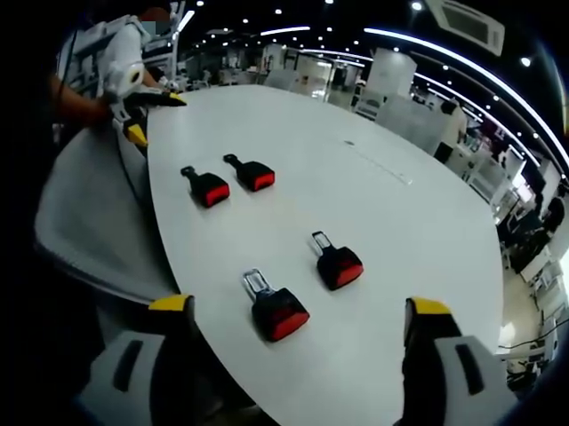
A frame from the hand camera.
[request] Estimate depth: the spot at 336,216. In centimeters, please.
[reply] 32.5 centimeters, roughly.
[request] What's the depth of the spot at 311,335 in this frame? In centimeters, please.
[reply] Close to 18.2 centimeters.
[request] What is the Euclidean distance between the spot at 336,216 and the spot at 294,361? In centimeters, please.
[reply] Estimated: 24.1 centimeters.
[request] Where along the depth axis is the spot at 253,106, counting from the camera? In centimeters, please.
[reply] Close to 79.5 centimeters.
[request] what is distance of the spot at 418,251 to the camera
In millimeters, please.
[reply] Roughly 293 millimeters from the viewpoint.
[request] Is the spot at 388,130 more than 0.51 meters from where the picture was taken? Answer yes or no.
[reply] yes
